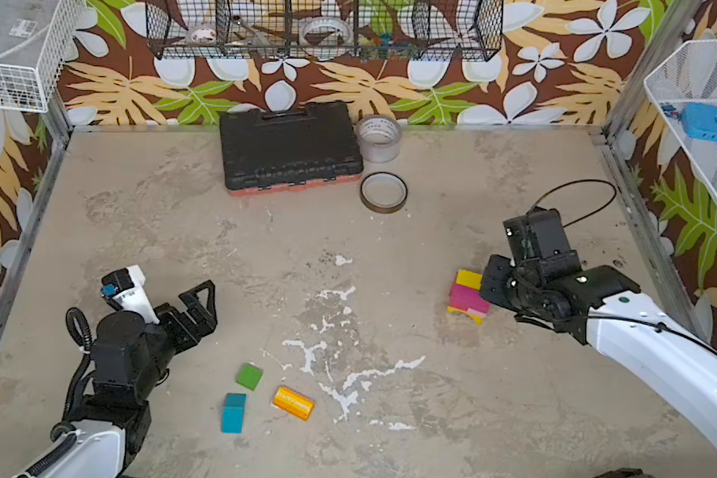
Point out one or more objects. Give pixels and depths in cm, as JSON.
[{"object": "yellow block", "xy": [476, 319], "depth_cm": 93.3}, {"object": "teal wood block", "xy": [233, 405], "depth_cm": 86.6}, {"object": "black tool case", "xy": [260, 152], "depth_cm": 113.7}, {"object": "green cube block", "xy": [249, 376], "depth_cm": 89.5}, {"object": "blue object in basket", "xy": [707, 122], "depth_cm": 87.2}, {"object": "brown tape roll", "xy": [384, 193], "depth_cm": 111.3}]
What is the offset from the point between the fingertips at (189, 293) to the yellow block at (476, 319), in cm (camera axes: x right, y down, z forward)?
45.6, 5.1, 5.1
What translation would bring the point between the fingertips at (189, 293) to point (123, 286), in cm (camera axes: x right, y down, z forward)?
-6.5, -3.0, -11.1
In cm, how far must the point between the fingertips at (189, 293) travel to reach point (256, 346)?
14.4
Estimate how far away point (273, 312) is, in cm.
96.8
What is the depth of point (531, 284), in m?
0.693
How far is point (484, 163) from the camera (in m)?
1.178
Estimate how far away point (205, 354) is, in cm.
92.8
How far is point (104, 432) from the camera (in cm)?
61.3
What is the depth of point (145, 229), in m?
1.072
